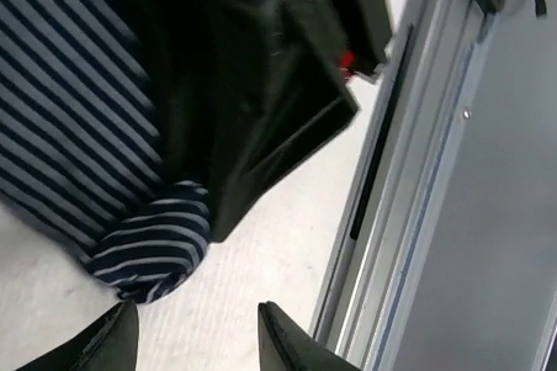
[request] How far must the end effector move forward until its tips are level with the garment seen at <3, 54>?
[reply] 7.3cm
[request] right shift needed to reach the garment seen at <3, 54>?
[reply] No
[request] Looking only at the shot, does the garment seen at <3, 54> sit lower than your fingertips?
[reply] No
